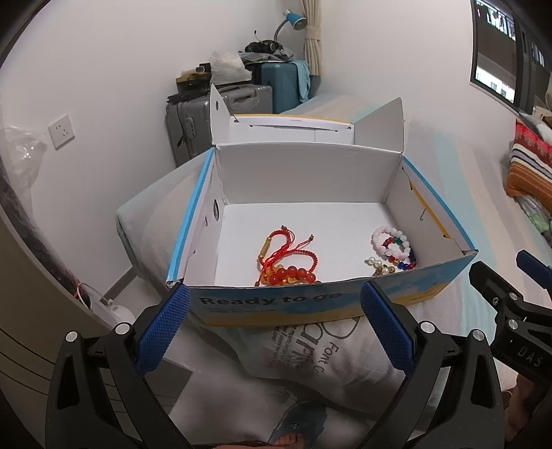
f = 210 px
Which of these two is further from the camera: the teal suitcase at 279,86, the open blue-and-yellow cardboard box at 311,301? -> the teal suitcase
Which of these two is further from the camera: the surface at 216,387, the surface at 280,103? -> the surface at 280,103
Which of these two is further from the camera: the gold tube charm at 264,248, the surface at 366,145? -> the surface at 366,145
Which of these two is further from the camera: the grey suitcase at 193,117, the surface at 398,140? -> the grey suitcase at 193,117
